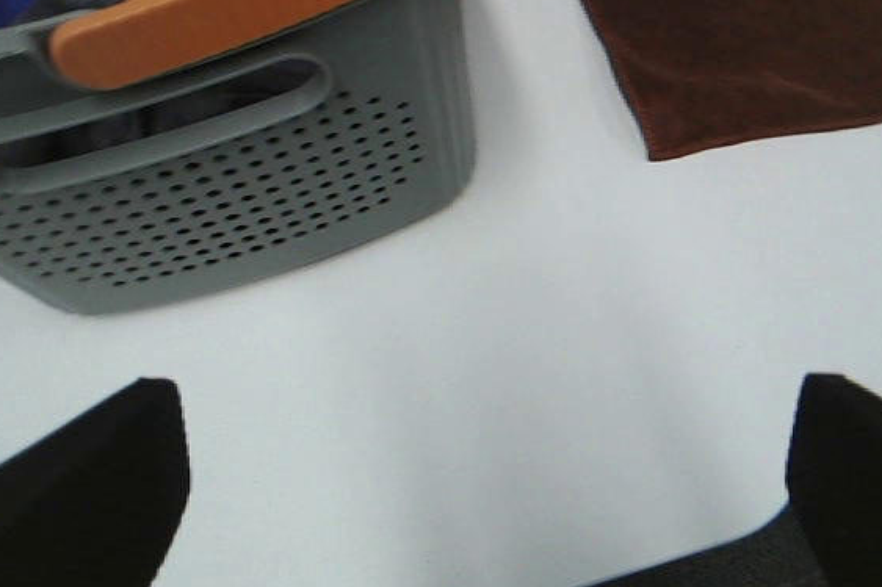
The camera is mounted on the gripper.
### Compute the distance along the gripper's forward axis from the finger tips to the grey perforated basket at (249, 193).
20.0 centimetres from the fingertips.

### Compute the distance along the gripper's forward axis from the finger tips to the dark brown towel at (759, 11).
36.7 centimetres from the fingertips.

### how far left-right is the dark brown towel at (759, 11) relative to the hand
About 16.3 centimetres right.

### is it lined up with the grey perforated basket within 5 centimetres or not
No.

